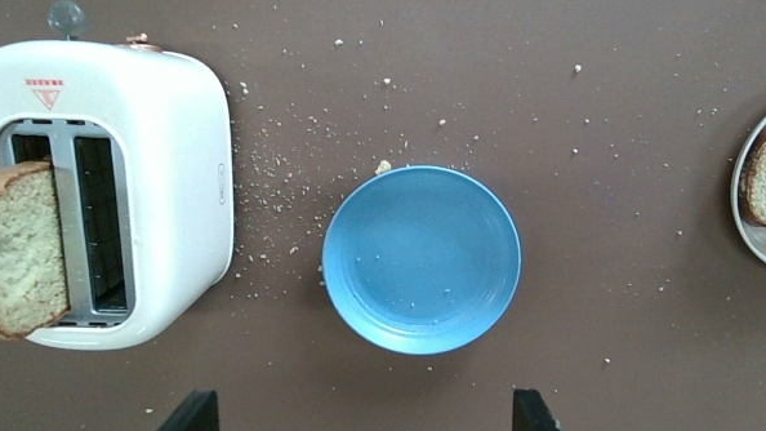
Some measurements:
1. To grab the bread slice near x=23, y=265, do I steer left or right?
left
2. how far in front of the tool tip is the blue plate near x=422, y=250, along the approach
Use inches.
13.8 in
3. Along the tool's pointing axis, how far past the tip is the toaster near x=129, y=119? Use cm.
17.5 cm
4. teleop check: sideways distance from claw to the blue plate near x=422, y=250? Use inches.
1.3 in right
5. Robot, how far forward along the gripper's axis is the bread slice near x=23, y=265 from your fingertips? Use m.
0.161 m
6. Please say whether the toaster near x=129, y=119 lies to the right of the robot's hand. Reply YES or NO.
NO
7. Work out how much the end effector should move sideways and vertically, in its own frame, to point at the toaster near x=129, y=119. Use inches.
6.6 in left, 4.3 in up
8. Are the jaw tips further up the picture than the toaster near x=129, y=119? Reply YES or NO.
NO
